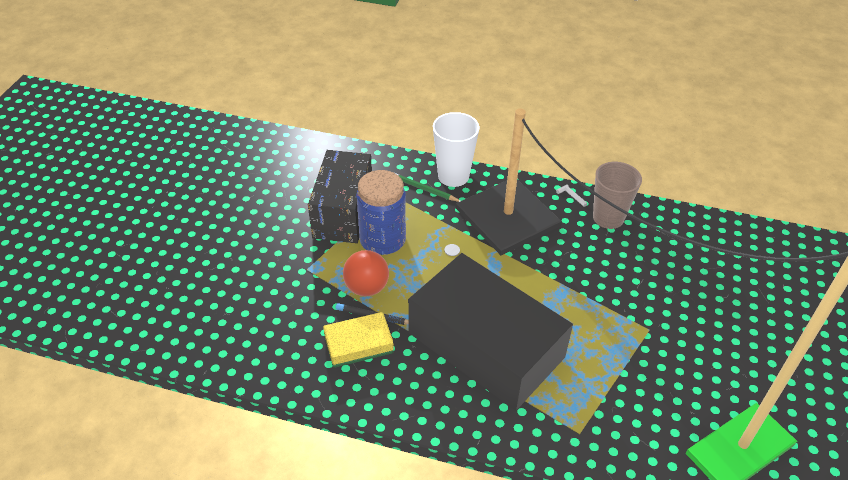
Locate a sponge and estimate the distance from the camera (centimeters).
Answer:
[358,339], 109.4 centimeters

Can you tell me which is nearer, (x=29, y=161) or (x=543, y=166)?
(x=29, y=161)

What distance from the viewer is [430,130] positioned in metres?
2.458

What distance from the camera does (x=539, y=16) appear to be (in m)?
2.907

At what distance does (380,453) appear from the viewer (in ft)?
5.631

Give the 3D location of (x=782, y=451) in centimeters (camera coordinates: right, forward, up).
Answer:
(44.5, 100.0, -26.3)

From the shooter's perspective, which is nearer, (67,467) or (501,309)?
(501,309)

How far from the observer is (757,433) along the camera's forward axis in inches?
39.98

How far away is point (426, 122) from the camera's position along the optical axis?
8.152ft

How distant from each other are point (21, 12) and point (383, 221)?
7.686 ft

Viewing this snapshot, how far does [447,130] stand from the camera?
1.325 meters

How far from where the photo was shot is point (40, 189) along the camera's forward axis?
1.328 metres

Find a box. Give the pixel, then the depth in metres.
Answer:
(489, 329), 1.043 metres

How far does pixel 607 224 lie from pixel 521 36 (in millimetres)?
1692

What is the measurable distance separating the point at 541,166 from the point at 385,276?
1293 millimetres

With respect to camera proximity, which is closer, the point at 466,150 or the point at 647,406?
the point at 647,406

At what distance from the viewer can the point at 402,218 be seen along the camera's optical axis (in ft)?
3.926

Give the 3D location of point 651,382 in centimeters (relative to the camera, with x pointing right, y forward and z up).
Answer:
(30.6, 108.3, -19.2)

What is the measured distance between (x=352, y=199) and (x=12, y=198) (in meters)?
0.573
